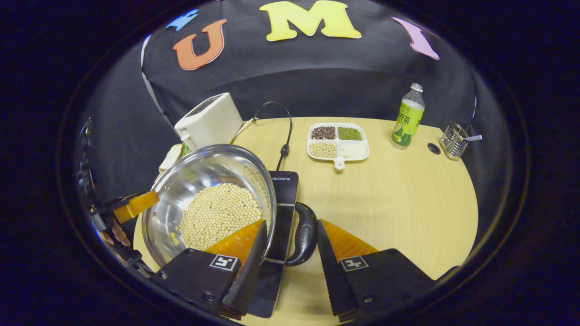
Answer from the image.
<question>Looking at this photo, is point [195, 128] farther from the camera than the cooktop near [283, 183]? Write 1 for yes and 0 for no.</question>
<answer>1</answer>
